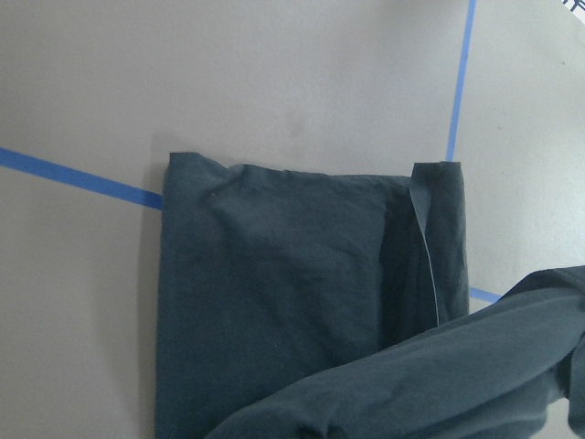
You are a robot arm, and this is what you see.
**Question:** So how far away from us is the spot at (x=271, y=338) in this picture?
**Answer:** Approximately 316mm

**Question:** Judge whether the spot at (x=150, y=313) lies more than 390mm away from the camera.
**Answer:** No

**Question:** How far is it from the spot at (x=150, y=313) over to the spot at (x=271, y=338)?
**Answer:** Approximately 90mm

